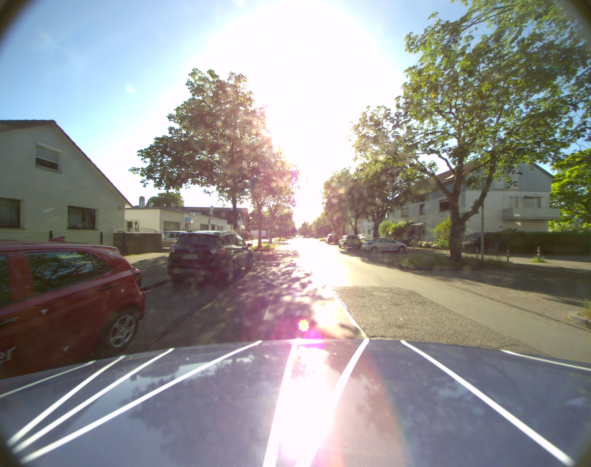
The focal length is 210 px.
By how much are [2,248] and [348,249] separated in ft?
74.8

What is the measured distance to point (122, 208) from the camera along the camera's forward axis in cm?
1402

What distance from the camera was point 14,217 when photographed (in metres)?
9.18

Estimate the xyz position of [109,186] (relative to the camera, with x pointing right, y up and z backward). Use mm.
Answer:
(-11686, 3079, -12923)

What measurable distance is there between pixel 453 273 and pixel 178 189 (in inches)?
570

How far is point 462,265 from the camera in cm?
1008

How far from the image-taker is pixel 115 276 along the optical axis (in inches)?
111

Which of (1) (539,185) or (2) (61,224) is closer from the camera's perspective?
(2) (61,224)

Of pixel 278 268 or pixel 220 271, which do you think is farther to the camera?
pixel 278 268

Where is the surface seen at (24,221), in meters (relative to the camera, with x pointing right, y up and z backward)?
(-11.88, 0.62, -9.05)

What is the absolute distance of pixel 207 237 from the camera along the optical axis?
6285 mm

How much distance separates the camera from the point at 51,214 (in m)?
10.0

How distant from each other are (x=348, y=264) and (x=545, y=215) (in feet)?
74.9

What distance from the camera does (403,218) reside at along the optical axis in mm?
31469

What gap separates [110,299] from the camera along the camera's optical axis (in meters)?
2.62

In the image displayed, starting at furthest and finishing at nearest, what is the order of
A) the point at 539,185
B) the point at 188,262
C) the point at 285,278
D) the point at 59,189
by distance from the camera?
the point at 539,185
the point at 59,189
the point at 285,278
the point at 188,262

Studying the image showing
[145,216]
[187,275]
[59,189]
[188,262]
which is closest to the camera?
[188,262]

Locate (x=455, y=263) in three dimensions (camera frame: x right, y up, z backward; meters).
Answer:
(7.94, -1.38, -10.36)

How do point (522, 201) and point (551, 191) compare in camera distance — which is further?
point (551, 191)

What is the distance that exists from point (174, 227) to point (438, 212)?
30.6 m

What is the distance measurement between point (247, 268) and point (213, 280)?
302cm

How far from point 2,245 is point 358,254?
19.9m

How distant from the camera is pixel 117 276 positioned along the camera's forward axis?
113 inches
